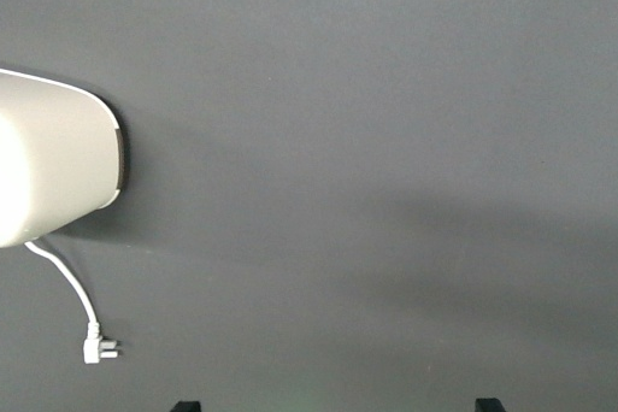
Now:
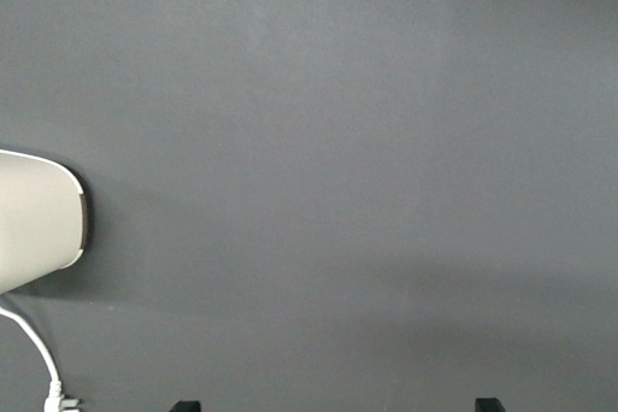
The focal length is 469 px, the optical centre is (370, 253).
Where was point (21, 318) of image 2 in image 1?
[57, 259]
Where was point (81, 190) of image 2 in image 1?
[116, 125]
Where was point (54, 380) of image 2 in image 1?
[92, 321]
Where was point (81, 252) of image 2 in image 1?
[117, 192]
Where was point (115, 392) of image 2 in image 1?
[153, 336]
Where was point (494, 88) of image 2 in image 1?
[587, 24]
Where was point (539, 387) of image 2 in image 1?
[591, 354]
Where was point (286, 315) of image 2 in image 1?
[332, 267]
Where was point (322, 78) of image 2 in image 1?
[388, 5]
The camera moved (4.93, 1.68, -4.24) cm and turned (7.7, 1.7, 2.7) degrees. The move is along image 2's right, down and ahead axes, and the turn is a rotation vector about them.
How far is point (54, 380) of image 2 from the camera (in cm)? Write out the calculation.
In image 1: (92, 321)
Lens distortion: small
Without the rotation = (92, 321) rotated by (-7.7, -1.7, -2.7) degrees = (69, 403)
Parallax in y = 403 - 380 = 23 px
Pixels from centre = 403 - 253 = 150 px
Depth = (focal length * move down - pixels from centre * move ahead) / parallax = (469 * 1.68 - 150 * (-4.24)) / 23 = (787.92 - (-636)) / 23 = 1423.92 / 23 = 61.9 cm
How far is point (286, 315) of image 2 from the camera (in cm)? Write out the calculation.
In image 1: (332, 267)
Lens distortion: small
Without the rotation = (332, 267) rotated by (-7.7, -1.7, -2.7) degrees = (320, 333)
Parallax in x = 320 - 286 = 34 px
Pixels from centre = 320 - 370 = -50 px
Depth = (focal length * move right - pixels from centre * move ahead) / parallax = (469 * 4.93 - (-50) * (-4.24)) / 34 = (2312.17 - 212) / 34 = 2100.17 / 34 = 61.8 cm
